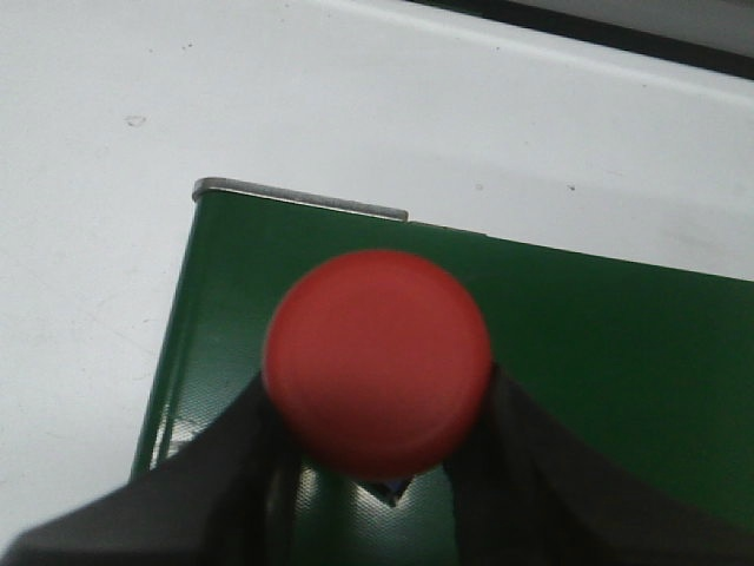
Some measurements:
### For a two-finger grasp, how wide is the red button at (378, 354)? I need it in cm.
Approximately 3.9 cm.

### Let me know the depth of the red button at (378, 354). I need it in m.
Somewhere near 0.098 m.

